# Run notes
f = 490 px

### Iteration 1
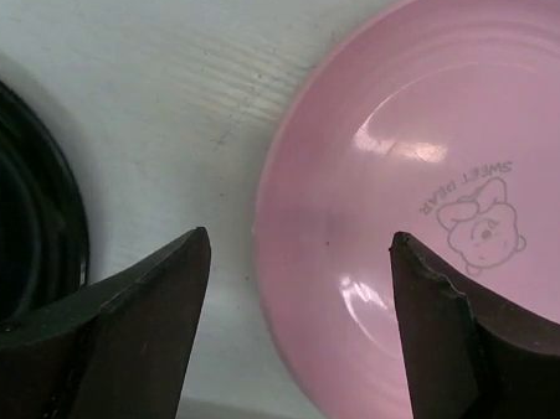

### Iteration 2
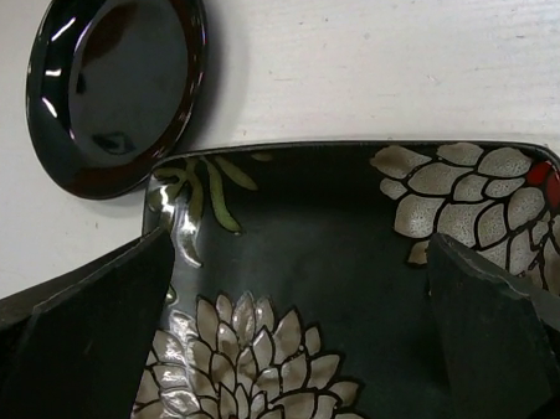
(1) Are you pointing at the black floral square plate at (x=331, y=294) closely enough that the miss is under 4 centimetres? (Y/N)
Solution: N
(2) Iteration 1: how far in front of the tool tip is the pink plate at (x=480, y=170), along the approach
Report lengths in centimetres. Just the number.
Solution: 7
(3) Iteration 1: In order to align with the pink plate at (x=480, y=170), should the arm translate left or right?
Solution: right
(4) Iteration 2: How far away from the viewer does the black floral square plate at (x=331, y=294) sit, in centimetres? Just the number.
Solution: 21
